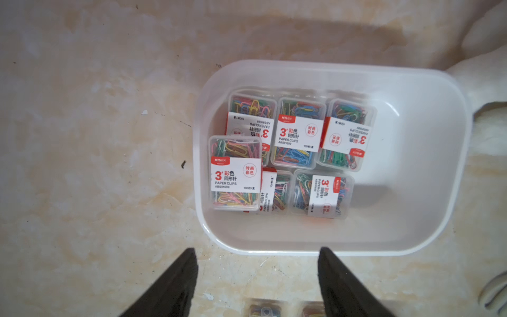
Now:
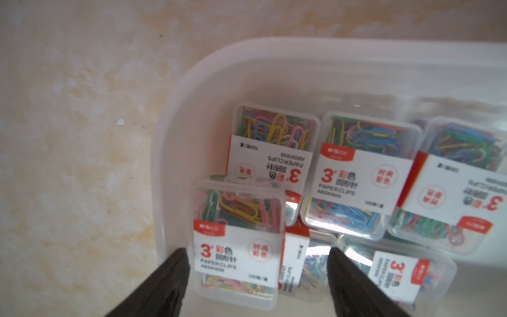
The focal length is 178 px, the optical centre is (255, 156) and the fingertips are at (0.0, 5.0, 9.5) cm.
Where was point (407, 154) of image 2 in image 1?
[321, 118]
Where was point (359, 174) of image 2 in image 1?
[299, 130]
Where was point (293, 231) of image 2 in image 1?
[267, 169]
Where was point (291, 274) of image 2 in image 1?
[267, 198]
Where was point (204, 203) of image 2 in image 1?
[216, 147]
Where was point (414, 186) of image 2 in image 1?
[326, 134]
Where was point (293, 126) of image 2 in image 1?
[262, 107]
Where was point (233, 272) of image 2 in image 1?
[235, 187]
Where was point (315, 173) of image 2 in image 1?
[276, 132]
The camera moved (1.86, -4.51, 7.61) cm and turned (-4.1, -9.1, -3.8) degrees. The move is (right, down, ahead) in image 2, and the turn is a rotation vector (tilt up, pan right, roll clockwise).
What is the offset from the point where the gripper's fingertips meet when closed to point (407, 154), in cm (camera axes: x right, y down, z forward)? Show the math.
Match in image 1: (321, 118)
Lens distortion: small
With the camera's turn undone = (321, 118) rotated by (4.1, 9.1, 3.8) degrees = (360, 107)
Parallax in x = 360 − 407 = -47 px
Pixels from centre = 360 − 255 = 105 px
Depth = (focal length × move right − pixels from centre × move ahead) ÷ parallax = (178 × 1.86 − 105 × 7.61) ÷ (-47) = (331.08 − 799.05) ÷ (-47) = -467.97 ÷ (-47) = 10.0 cm
Right of the camera = (x − centre x) × depth ÷ focal length = (407 − 255) × 10.0 ÷ 178 = 8.5 cm
Down from the camera = (y − centre y) × depth ÷ focal length = (154 − 156) × 10.0 ÷ 178 = -0.1 cm
From the fingertips = (right, down, depth) − fingertips = (8.5, -0.1, 10.0) − (0.0, 5.0, 9.5) = (8.5, -5.1, 0.5) cm
Between the fingers? no
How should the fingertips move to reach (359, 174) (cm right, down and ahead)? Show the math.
Match in image 1: (299, 130)
Lens distortion: small, but non-square pixels can throw off triangulation
Depth by eye ≈ 10.1 cm
Right of the camera = (x − centre x) × depth ÷ focal length = (359 − 255) × 10.1 ÷ 178 = 5.9 cm
Down from the camera = (y − centre y) × depth ÷ focal length = (174 − 156) × 10.1 ÷ 178 = 1.0 cm
From the fingertips = (right, down, depth) − fingertips = (5.9, 1.0, 10.1) − (0.0, 5.0, 9.5) = (5.9, -4.0, 0.6) cm
Between the fingers? no
